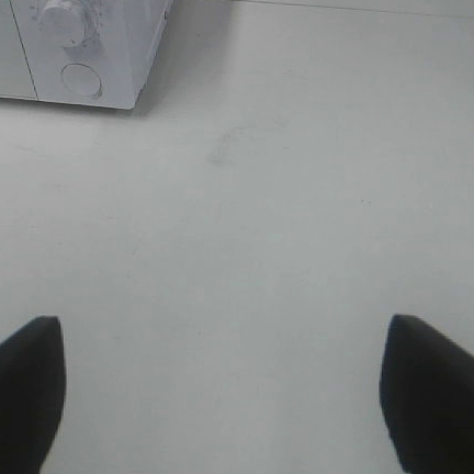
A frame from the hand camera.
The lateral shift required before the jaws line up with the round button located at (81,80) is 4.7 inches left.
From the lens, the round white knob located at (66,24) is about 17.3 inches away.
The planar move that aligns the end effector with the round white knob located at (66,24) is 4.6 inches left and 2.2 inches up.
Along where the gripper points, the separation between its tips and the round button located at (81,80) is 16.2 inches.
